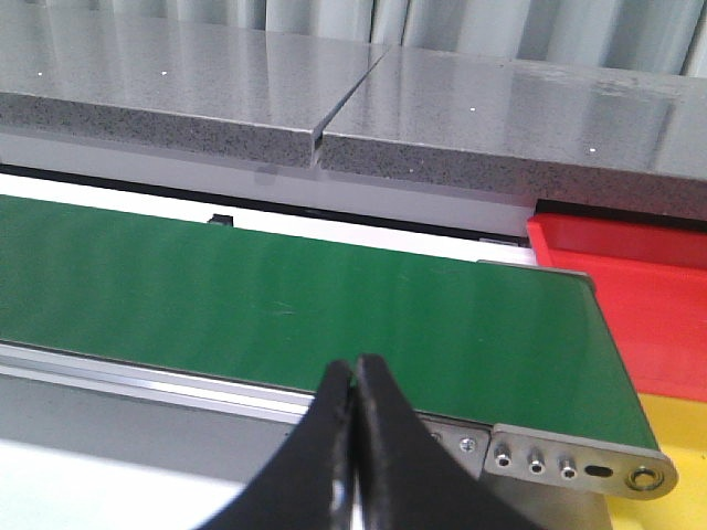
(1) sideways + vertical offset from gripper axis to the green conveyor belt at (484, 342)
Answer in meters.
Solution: 0.069 m right, 0.081 m down
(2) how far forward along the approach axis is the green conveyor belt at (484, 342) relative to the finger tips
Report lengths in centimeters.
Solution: 16.5 cm
